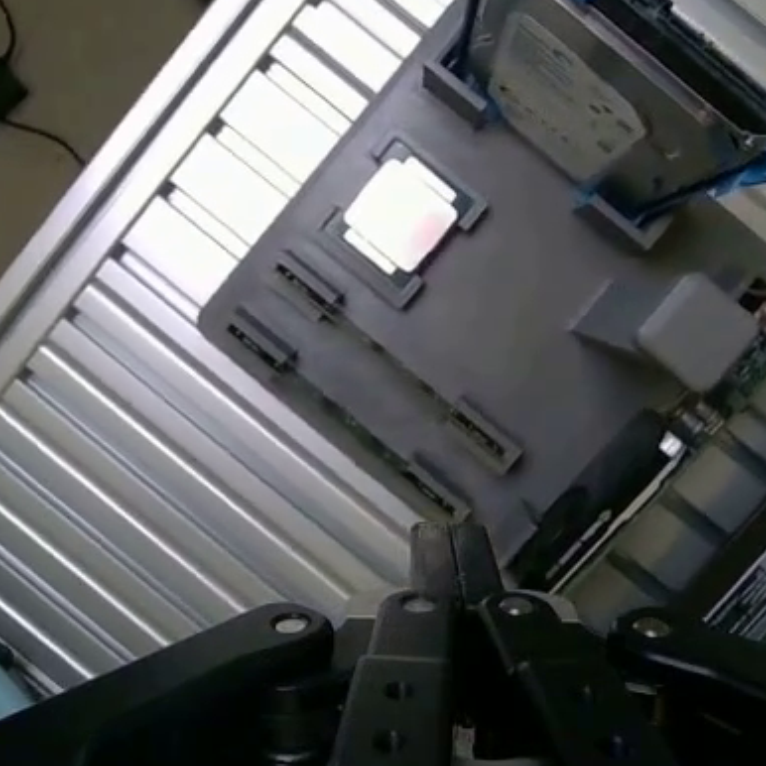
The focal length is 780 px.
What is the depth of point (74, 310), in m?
0.396
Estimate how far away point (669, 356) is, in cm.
23.6
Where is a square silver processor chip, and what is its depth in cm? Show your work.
Location: (401, 211)
Edges: (367, 257), (434, 175)
Apparent size = sqrt((434 - 367)^2 + (257 - 175)^2) = 106 px
True size: about 4.9 cm
Distance from the camera = focal length * true size / apparent size = 780 * 4.9 / 106 = 36.1 cm
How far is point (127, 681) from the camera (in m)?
0.089
